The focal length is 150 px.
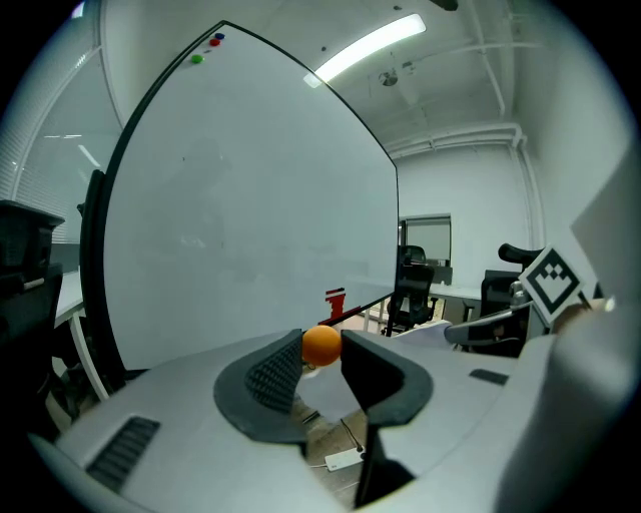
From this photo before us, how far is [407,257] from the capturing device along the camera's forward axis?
4.879ft

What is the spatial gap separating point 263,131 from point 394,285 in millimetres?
988

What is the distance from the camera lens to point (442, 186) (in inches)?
73.36

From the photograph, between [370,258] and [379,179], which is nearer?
[370,258]

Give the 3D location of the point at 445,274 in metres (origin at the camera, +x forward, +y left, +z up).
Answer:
(1.710, -1.693, -0.241)

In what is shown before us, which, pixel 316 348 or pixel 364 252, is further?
pixel 364 252

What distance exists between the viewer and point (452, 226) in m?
1.787

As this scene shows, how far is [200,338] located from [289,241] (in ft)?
0.861

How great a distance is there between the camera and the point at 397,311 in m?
1.564

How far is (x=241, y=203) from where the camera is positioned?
0.837 ft

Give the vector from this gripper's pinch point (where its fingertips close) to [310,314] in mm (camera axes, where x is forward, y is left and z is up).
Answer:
(286, 34, -104)

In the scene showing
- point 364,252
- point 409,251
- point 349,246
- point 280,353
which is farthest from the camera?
point 409,251

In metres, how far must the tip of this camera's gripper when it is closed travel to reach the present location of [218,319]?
0.235

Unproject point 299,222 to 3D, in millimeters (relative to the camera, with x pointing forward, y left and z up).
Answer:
(354, 49, 80)

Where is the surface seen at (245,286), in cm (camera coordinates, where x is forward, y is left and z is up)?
(27.0, 14.3, -5.7)

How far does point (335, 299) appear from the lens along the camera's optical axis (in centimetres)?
46.6

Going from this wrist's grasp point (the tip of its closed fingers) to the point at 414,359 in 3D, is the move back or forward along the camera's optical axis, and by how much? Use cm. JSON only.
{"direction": "back", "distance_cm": 5.1}

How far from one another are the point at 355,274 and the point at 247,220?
1.332ft

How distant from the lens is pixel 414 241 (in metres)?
2.281

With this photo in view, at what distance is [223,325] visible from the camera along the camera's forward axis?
0.781ft

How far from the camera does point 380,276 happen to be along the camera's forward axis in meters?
0.723

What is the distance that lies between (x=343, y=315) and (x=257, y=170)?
49.3 cm

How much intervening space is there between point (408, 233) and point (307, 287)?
253.6 centimetres

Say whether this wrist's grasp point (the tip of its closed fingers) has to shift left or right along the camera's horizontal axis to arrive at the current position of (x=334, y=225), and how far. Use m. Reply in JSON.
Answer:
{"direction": "right", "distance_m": 0.032}

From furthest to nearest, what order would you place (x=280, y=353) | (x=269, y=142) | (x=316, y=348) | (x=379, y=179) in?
(x=379, y=179) → (x=269, y=142) → (x=316, y=348) → (x=280, y=353)

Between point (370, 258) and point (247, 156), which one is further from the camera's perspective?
point (370, 258)

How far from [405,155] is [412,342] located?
117.53 inches
